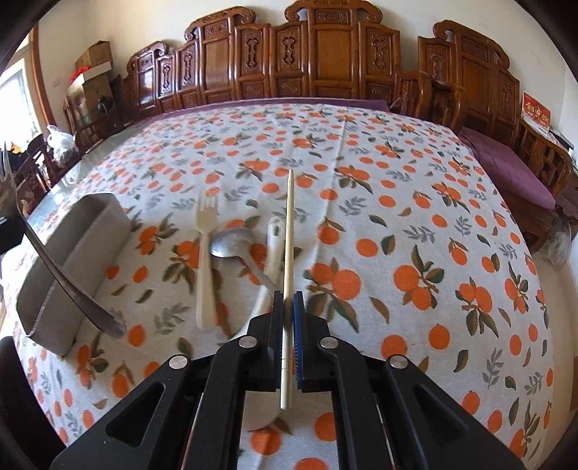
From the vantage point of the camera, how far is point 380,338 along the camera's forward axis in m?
0.14

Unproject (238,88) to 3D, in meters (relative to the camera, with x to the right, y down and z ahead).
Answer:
(-0.293, -0.931, 1.076)

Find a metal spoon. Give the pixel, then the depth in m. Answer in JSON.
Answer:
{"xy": [233, 242], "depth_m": 0.206}

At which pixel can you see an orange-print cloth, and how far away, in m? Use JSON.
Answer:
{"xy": [397, 217], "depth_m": 0.218}

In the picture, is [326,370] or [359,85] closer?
[326,370]

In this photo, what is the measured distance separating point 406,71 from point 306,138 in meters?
1.00

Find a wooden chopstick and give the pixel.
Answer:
(288, 231)

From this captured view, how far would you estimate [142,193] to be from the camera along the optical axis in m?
0.29

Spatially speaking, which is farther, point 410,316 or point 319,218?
point 319,218

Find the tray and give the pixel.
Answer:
(72, 260)

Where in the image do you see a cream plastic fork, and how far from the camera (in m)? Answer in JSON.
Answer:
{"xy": [205, 260], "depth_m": 0.191}

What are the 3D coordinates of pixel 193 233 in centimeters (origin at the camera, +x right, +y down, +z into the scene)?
(-10.1, -1.1, 22.4)

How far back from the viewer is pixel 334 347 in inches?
3.01

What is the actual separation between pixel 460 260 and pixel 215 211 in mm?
270

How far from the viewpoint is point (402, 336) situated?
139mm

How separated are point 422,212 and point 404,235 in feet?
0.17

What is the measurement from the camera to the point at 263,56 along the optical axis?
0.92 meters

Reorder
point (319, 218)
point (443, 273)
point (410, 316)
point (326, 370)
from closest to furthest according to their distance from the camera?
1. point (326, 370)
2. point (410, 316)
3. point (443, 273)
4. point (319, 218)

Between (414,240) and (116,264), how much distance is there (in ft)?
1.08

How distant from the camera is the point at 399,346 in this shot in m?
0.14

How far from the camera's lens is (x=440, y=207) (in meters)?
0.23

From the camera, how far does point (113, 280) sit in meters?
0.19
